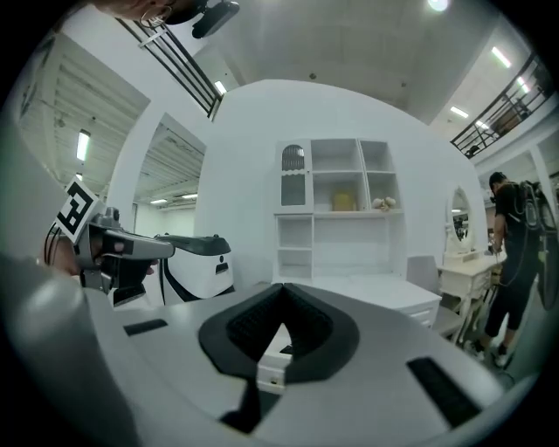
Figure out whether the spot at <402, 219> or the spot at <269, 236> is nearer the camera.
the spot at <402, 219>

Figure out whether the spot at <177, 131> or the spot at <252, 103> is nearer the camera.
the spot at <177, 131>

Figure out whether the spot at <220, 238> or the spot at <214, 200> is nearer the camera.
the spot at <220, 238>

I want to know how far the spot at <238, 206> is from the camera.
135 cm

